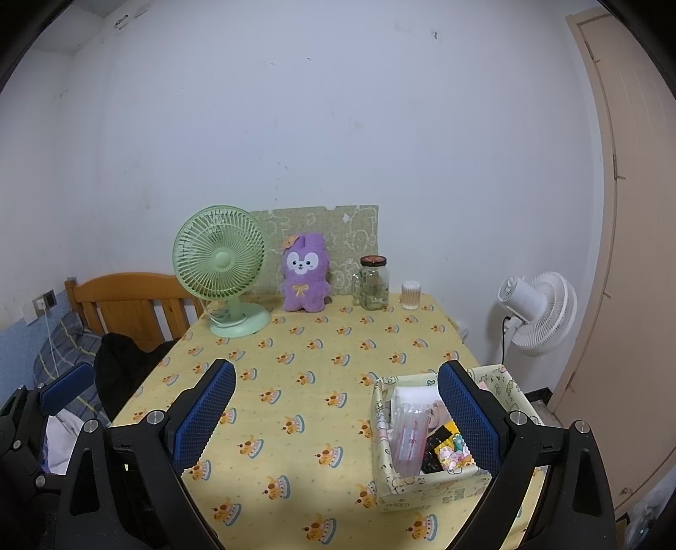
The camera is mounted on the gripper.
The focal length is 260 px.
What's the overall length of the purple plush bunny? Use cm. Return JSON.
Answer: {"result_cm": 22.2}
Grasp planning: width of the purple plush bunny? Use cm. Return JSON.
Answer: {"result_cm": 12.3}
Need the closer of the purple plush bunny and the patterned bin to the camera. Return JSON.
Answer: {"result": "patterned bin"}
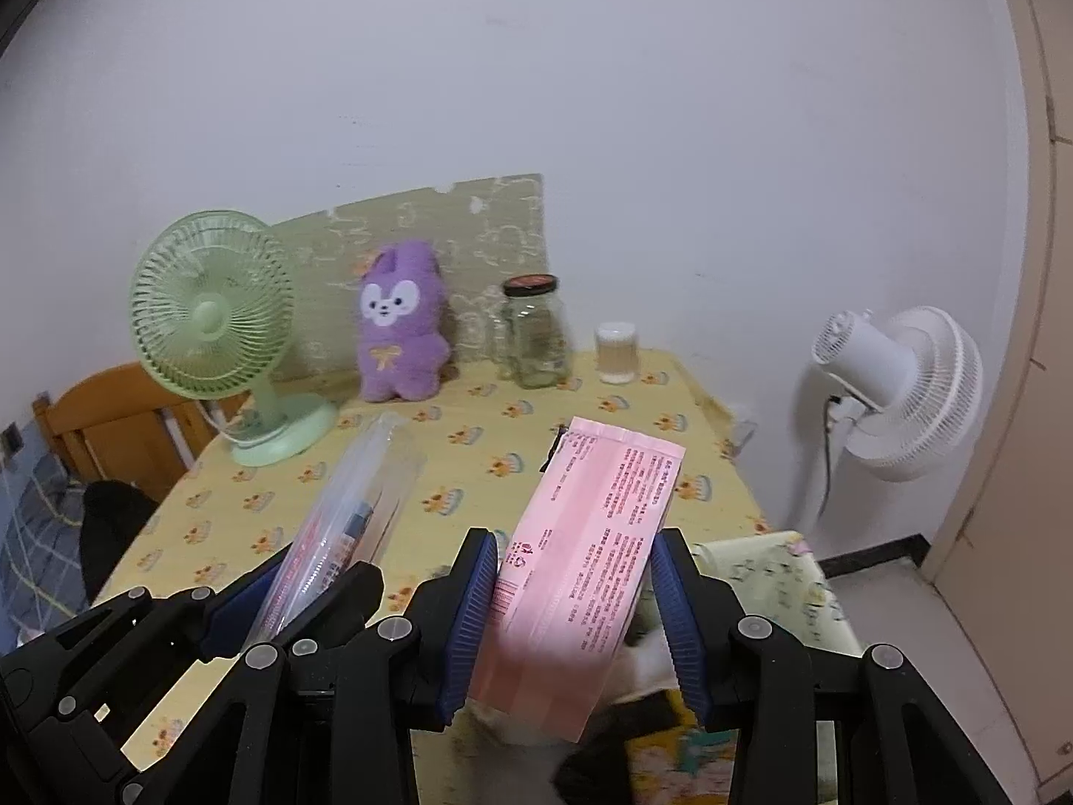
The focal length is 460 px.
Grasp planning: width of the pink packet? Use cm. Return JSON.
Answer: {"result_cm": 3.7}
Need the closer of the purple plush bunny and the pink packet to the camera. Return JSON.
Answer: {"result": "pink packet"}
